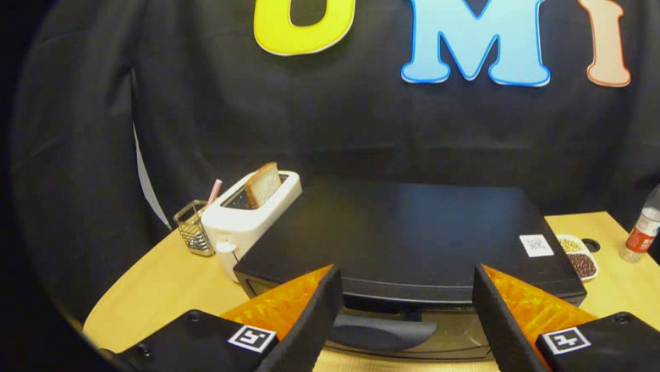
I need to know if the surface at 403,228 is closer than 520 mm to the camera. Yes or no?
yes

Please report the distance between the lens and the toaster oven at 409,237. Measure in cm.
around 25.4 cm

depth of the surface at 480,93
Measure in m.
around 0.491 m

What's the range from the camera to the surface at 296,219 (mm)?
around 305 mm

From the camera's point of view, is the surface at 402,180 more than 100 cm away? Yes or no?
no

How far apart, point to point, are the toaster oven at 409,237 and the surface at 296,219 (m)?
around 0.125 m

